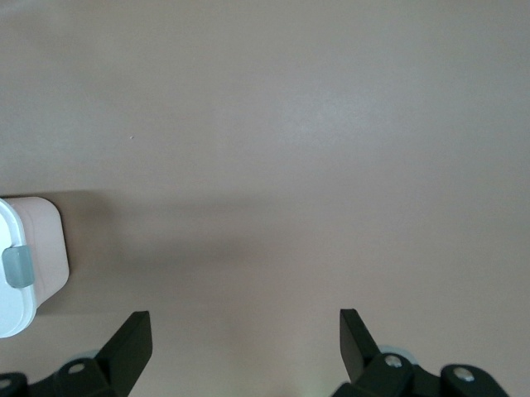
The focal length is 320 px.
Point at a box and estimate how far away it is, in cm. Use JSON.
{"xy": [26, 257], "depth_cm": 50.0}
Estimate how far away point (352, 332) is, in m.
0.126
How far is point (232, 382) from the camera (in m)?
0.682
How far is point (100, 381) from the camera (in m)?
0.097
